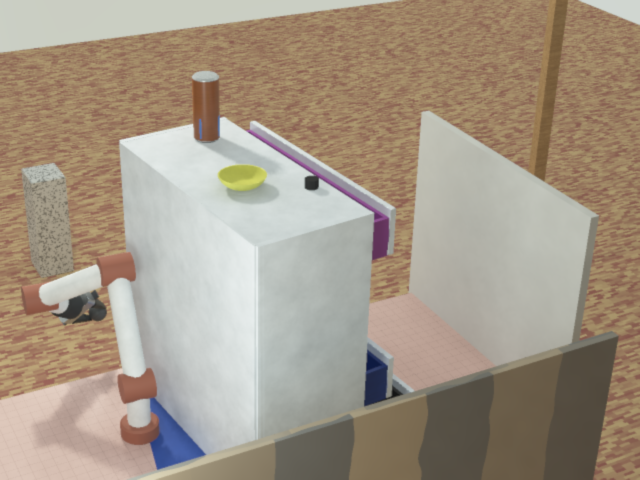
> Report the depth value at the bowl at (242, 177). Roughly is fine. Tell me briefly.
Roughly 7 ft from the viewpoint.
> For this image, determine the depth of the spot at (283, 308). Roughly is fine. Tell me briefly.
I'd estimate 6 ft.
> how far the spot at (621, 316) from the bowl at (242, 177)
Roughly is fine. Tell me briefly.
8 ft or so.
> Say which is more distant from the camera: the spot at (197, 398) or the spot at (348, 170). Tell me briefly.
Probably the spot at (348, 170).
> How far is it from the spot at (112, 165) over to the can at (206, 106)? Roughly is fine. Tell me briefly.
The distance is about 10 ft.
